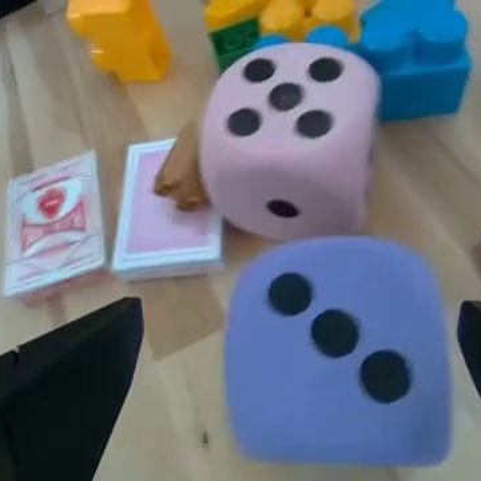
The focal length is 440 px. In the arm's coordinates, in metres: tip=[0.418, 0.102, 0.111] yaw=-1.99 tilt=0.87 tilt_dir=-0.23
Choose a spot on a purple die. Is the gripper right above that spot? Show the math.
Purple die: pixel (336, 349)
Going straight down, the gripper lands at: (323, 358)
Offset right in the image ≈ 0.004 m
Offset up in the image ≈ 0.003 m
Image right, in the arm's axes = (cos(yaw), sin(yaw)) = (cos(-1.99), sin(-1.99)) = (-0.407, -0.913)
Image up, in the arm's axes = (-sin(yaw), cos(yaw)) = (0.913, -0.407)
Move = offset right × image right + offset up × image up = 0.004 × (-0.407, -0.913) + 0.003 × (0.913, -0.407) = (0.001, -0.005) m
Goal = tip + move = (0.418, 0.102) + (0.001, -0.005) = (0.419, 0.097) m
Length of the move = √(0.001² + (-0.005)²) = 0.005 m
Lined up (within 0.02 m)? 0.005 < 0.02, so yes
